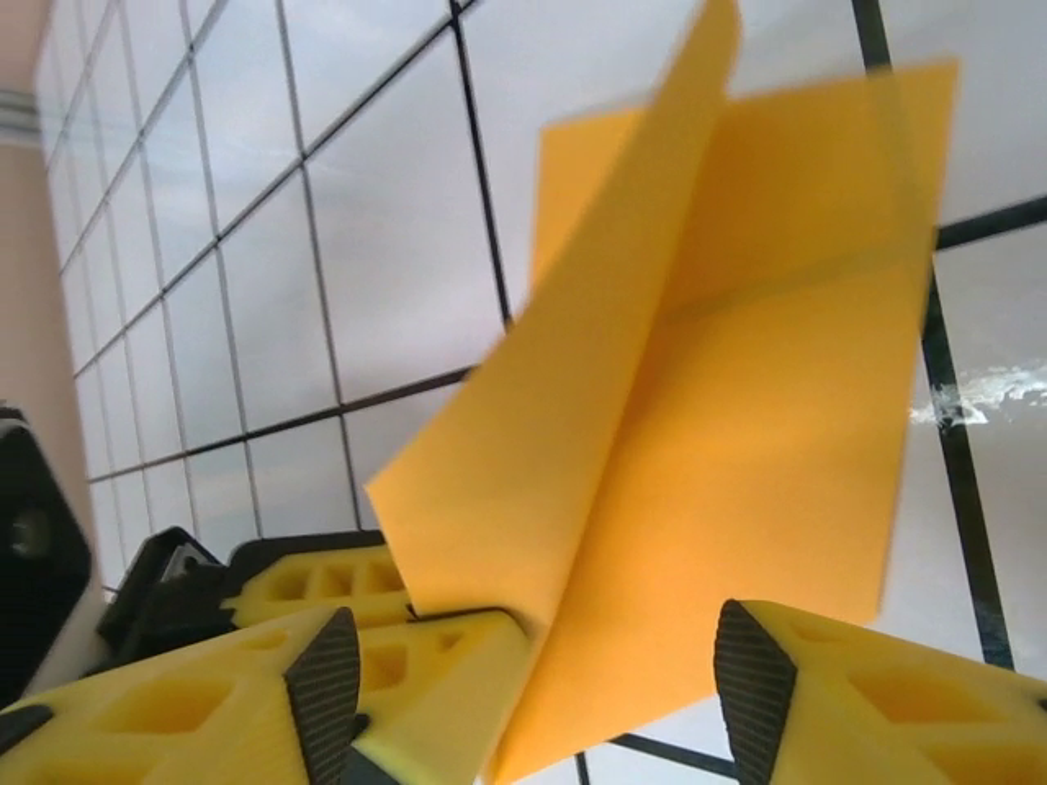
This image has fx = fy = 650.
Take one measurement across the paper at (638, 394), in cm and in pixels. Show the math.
Actual size ≈ 7.4 cm
Opposite edges: (480, 371), (904, 435)
Apparent size = √((904 − 480)² + (435 − 371)²) = 429 px
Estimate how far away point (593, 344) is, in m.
0.108
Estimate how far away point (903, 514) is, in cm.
11.2
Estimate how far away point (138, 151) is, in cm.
40.7
